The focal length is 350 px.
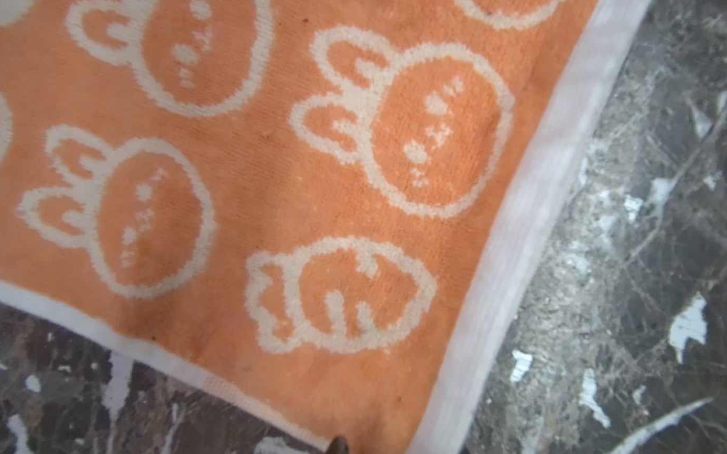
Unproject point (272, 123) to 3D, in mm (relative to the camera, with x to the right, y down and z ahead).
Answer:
(-29, -31, 120)

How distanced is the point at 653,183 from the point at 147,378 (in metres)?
0.187

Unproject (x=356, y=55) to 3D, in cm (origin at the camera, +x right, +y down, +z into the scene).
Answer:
(-0.2, -5.0, 11.6)

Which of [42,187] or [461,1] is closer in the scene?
[461,1]

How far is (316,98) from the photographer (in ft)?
0.387

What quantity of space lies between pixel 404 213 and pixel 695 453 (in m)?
0.126

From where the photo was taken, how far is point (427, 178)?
0.113 m

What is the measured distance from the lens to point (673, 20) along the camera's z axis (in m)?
0.106

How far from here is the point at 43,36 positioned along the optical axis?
0.133 metres

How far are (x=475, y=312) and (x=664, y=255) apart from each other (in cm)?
6.6

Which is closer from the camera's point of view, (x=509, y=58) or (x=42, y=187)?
(x=509, y=58)

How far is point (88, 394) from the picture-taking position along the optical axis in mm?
137

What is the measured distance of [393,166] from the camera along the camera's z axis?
115 mm

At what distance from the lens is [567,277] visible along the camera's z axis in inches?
4.38

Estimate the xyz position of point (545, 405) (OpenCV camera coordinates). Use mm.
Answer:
(63, 58, 112)

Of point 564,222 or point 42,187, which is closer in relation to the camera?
point 564,222

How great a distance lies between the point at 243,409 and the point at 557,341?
111 mm

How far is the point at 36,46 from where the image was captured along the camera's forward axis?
0.437 ft

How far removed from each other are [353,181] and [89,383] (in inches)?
4.79

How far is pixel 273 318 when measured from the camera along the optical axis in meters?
0.121

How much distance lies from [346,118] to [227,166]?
1.66 inches
